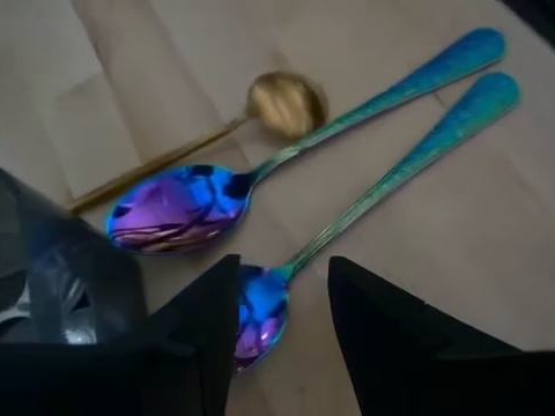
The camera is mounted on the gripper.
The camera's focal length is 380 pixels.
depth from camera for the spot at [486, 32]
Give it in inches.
7.3

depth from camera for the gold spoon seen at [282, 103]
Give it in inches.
7.2

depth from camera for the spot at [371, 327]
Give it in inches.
3.1

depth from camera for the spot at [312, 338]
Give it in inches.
6.3

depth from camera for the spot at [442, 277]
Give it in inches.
6.3

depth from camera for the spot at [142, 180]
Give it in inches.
7.6

